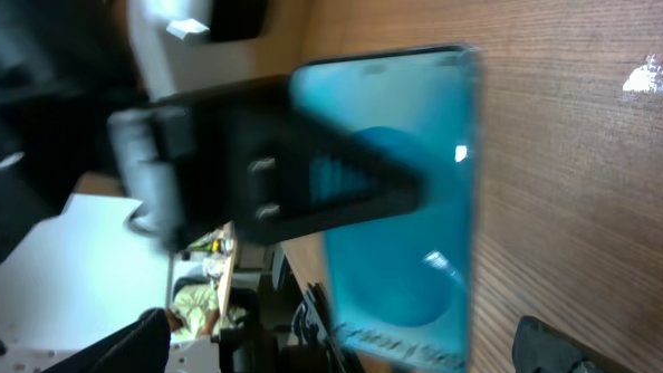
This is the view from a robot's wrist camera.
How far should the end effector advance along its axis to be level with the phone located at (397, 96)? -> 53mm
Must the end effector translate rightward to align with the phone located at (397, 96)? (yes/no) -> Yes
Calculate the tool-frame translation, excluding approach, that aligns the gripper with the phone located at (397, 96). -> Right by 19mm, up by 52mm
